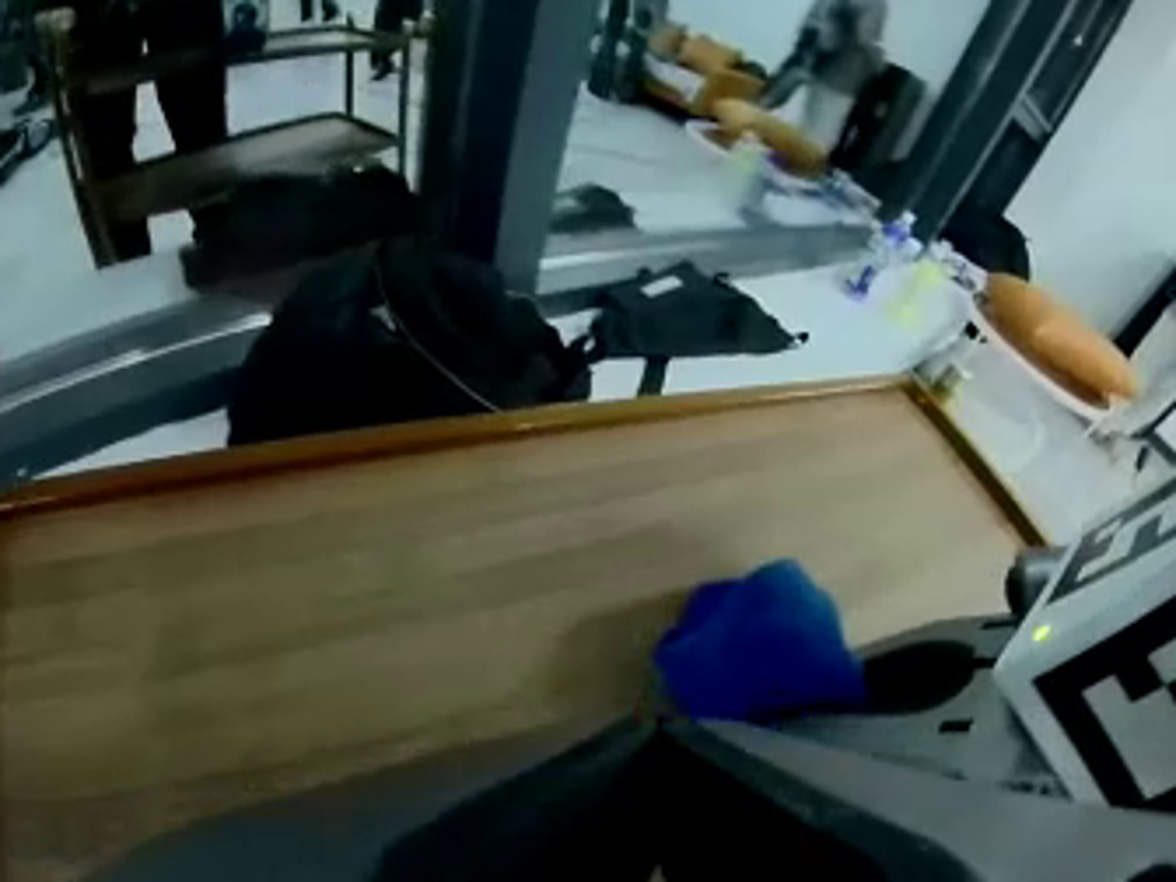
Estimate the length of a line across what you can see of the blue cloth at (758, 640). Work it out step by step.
Real size ≈ 7.8 cm
Edges: (655, 653), (842, 630)
Size in the image = √((842 - 655)² + (653 - 630)²) = 188 px
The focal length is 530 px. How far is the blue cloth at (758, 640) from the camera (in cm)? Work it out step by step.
Distance from the camera = focal length · real size / size in the image = 530 · 7.8 / 188 = 22.0 cm
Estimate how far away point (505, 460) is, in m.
0.27
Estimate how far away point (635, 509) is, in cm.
27.8
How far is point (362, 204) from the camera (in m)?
0.66
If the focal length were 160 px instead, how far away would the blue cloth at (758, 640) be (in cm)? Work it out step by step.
Distance from the camera = focal length · real size / size in the image = 160 · 7.8 / 188 = 6.6 cm
